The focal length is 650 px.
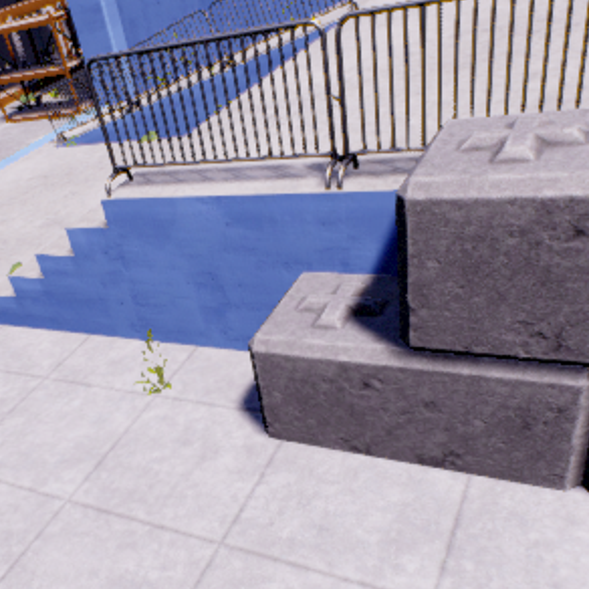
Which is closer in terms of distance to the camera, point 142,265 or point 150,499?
point 150,499

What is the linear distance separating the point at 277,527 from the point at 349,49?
20.9 feet

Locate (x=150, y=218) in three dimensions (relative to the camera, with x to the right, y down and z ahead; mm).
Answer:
(-1197, -585, 5303)

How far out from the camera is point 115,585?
3.54m

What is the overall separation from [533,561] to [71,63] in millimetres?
16077

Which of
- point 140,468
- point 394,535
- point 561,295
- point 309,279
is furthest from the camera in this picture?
point 309,279

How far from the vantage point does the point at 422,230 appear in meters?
3.44

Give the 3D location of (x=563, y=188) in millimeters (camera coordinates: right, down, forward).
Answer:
(1120, -412, 3151)

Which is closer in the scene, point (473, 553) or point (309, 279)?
point (473, 553)

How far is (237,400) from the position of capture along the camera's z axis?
504 cm

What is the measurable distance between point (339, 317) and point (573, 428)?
144 centimetres

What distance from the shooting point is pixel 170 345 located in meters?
5.89

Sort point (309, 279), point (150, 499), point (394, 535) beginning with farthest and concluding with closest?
point (309, 279) > point (150, 499) > point (394, 535)

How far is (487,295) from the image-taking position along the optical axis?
3.49m

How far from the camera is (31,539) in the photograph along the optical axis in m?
3.93

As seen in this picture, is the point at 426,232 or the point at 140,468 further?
the point at 140,468

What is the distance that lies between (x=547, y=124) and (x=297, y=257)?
6.09 feet

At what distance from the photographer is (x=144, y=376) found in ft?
17.4

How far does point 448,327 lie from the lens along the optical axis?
12.0 feet

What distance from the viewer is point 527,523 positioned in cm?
372

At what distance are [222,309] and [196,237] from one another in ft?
2.19

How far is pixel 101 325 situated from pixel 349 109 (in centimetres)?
300

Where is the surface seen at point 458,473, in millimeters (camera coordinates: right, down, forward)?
(998, 1136, 4111)
